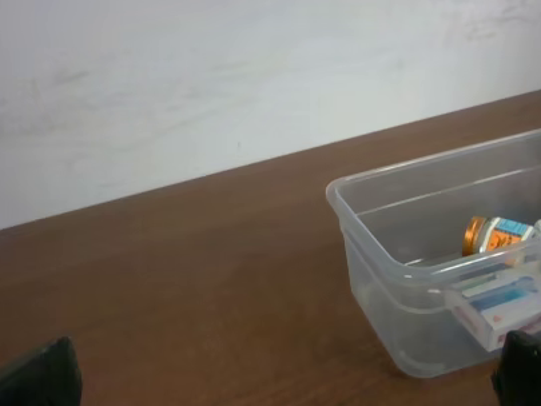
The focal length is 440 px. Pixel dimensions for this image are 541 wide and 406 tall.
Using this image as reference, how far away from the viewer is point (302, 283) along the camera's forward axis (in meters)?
0.40

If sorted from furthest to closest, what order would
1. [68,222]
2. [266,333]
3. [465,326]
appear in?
[68,222] > [266,333] > [465,326]

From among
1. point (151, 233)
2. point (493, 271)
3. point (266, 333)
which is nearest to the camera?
point (493, 271)

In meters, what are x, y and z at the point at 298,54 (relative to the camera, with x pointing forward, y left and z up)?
(0.609, -0.040, 0.209)

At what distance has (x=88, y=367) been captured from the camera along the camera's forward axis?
0.35 metres

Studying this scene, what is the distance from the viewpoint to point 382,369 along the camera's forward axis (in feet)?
0.98

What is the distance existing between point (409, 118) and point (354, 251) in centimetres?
45.0

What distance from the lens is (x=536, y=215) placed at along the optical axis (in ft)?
1.27

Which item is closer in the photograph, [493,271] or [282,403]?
[493,271]

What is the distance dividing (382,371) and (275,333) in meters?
0.09

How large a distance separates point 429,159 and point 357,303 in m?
0.13

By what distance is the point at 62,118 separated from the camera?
1.831ft

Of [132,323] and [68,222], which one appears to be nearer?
[132,323]

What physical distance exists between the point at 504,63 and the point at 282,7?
0.41 metres

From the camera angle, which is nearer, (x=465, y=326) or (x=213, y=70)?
(x=465, y=326)

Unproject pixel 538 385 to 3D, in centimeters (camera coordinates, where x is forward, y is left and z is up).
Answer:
(7.7, -5.0, -3.4)

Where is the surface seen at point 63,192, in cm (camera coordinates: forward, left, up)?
(59.7, 27.8, 1.3)

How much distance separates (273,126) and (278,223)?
0.656 feet

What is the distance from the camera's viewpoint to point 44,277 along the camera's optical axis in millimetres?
474

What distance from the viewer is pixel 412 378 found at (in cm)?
28.9

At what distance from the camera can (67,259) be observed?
0.50 metres

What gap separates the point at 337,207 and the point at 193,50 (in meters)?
0.36

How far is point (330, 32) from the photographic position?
608 millimetres
